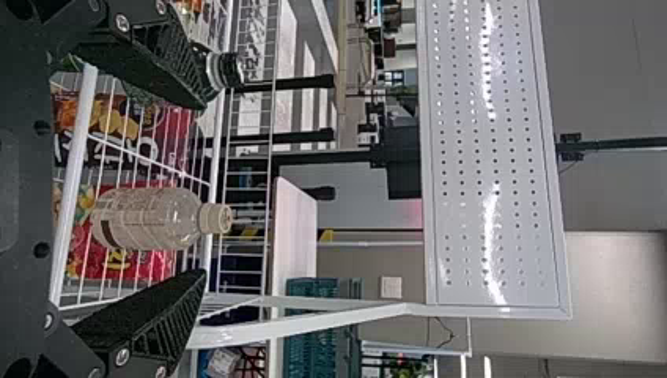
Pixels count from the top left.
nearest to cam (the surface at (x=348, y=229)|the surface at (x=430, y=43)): the surface at (x=430, y=43)
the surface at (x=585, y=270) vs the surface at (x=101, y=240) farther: the surface at (x=585, y=270)
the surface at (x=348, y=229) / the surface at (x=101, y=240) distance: 192.0 centimeters
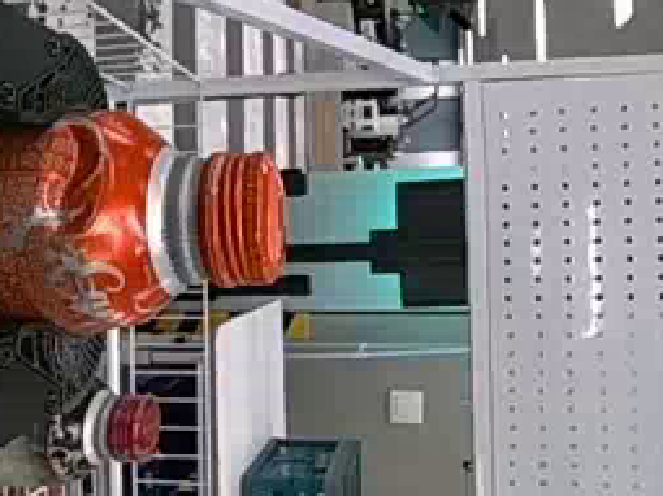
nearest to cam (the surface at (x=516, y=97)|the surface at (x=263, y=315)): the surface at (x=516, y=97)
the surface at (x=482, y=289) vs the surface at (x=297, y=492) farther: the surface at (x=297, y=492)
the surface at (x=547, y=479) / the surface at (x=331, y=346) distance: 171.3 centimeters
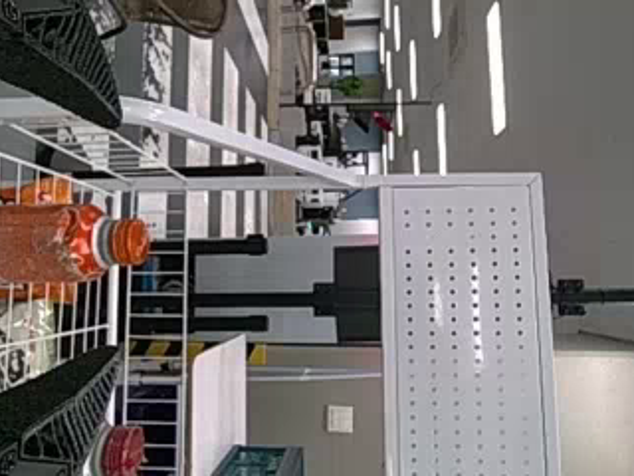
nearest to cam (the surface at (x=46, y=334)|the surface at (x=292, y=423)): the surface at (x=46, y=334)
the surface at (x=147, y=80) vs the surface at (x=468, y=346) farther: the surface at (x=147, y=80)
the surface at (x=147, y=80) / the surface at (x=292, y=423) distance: 208.5 centimeters
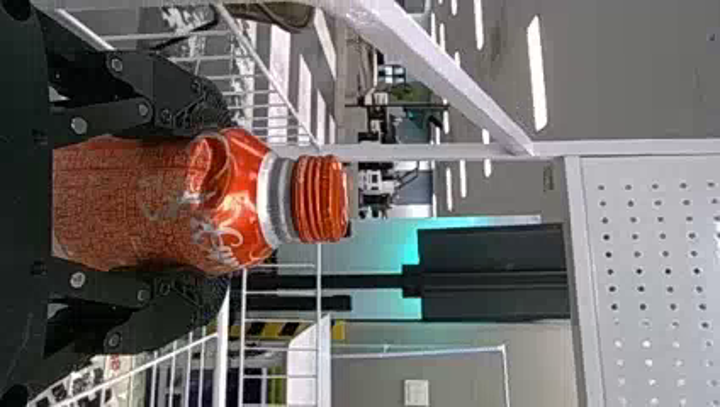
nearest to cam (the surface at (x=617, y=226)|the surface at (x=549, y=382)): the surface at (x=617, y=226)
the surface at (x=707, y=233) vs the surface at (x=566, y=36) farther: the surface at (x=566, y=36)
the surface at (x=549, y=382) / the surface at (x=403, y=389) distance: 73.0 centimeters
